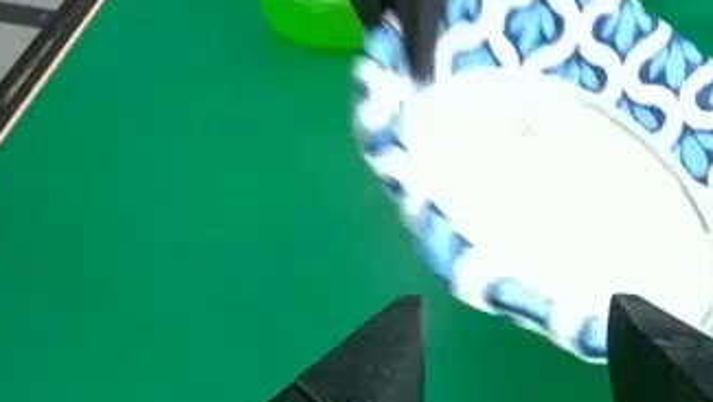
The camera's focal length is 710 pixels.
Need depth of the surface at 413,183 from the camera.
19.8 centimeters.
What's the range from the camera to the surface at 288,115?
42.3 centimeters.
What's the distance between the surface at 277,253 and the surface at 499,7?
16.4 centimeters.
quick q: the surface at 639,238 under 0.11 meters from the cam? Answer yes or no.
No.
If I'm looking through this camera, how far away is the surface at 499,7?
27.3 centimeters.
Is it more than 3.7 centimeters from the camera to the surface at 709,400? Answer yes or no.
Yes.
